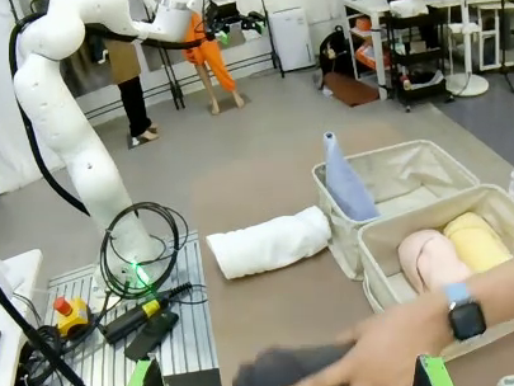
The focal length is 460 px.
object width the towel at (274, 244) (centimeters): 9
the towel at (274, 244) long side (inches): 9
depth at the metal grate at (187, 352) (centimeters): 98
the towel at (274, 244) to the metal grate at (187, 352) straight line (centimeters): 33
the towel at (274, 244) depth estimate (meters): 0.88
